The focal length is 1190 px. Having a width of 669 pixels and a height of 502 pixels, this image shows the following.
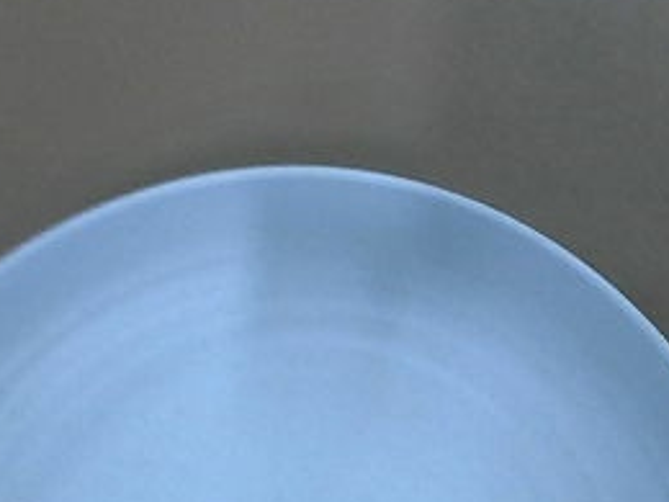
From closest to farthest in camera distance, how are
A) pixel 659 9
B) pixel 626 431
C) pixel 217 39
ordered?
pixel 626 431 → pixel 659 9 → pixel 217 39

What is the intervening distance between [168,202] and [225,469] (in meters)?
0.067

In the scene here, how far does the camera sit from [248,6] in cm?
32.6

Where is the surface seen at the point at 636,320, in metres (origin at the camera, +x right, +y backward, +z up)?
(0.070, -0.273, -0.016)

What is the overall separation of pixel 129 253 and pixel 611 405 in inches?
4.79

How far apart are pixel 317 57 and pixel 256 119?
0.077ft

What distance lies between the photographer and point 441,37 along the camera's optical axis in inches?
12.42

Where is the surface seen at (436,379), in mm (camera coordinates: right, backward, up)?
(25, -298, -32)

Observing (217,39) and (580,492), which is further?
(217,39)

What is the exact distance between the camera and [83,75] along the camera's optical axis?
1.087ft

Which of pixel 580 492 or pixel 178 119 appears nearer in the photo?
pixel 580 492

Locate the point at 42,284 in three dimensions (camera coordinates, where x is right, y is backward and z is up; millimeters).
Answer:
(-69, -299, -7)

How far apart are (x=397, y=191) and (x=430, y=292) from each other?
2.8cm

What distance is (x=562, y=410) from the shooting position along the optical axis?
0.289m

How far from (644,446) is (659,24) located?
0.361 ft

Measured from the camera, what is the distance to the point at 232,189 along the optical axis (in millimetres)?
293

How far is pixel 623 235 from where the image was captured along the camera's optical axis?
11.78 inches

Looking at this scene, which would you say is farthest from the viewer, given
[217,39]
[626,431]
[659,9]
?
[217,39]

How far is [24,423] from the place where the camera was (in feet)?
1.005

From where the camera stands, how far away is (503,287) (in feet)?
0.943

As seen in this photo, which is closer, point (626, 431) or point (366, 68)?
point (626, 431)

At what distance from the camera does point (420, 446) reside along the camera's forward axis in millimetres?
297

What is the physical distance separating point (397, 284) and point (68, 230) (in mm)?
79
